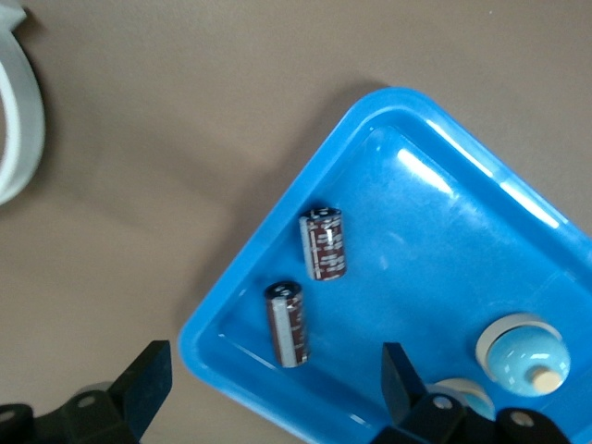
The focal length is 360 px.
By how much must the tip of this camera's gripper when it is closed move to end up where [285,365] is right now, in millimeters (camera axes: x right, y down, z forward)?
(0, 45, 110)

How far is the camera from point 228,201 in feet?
0.88

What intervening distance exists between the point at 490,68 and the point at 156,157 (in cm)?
23.7

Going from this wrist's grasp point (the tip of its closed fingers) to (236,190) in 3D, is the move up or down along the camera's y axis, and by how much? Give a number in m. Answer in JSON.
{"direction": "up", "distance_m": 0.089}

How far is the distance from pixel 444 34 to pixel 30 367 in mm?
426

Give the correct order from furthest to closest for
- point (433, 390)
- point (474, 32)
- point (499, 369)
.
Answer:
1. point (433, 390)
2. point (499, 369)
3. point (474, 32)

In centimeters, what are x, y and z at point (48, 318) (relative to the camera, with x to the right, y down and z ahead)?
(-21.2, 7.8, 30.0)

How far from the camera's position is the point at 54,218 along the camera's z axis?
0.27 m

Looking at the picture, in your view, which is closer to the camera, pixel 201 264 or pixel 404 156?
pixel 404 156

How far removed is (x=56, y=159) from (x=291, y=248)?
0.600ft

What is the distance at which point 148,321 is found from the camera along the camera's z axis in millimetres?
300

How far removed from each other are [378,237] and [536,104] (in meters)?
0.14

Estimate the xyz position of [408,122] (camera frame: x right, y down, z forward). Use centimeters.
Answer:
(6.9, -6.6, 22.7)

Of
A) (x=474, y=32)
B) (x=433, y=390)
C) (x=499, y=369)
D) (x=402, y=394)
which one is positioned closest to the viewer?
(x=402, y=394)

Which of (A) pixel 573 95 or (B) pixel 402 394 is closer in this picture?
(B) pixel 402 394

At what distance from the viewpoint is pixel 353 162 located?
0.826 ft

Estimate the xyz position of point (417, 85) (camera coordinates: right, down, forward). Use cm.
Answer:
(8.0, -9.4, 24.0)

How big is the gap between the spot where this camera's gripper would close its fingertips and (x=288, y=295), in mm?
98

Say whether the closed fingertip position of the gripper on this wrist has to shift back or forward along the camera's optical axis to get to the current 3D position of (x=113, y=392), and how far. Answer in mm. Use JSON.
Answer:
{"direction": "back", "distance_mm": 50}

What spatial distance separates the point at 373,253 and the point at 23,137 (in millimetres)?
253

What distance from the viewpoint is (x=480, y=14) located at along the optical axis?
226 mm

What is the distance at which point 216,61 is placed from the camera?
0.777 ft

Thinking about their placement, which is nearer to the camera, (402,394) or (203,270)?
(402,394)

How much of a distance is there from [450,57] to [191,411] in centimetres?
35.9

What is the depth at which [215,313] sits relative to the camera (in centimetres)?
26.0

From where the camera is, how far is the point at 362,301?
28.7 centimetres

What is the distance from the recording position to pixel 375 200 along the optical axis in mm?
261
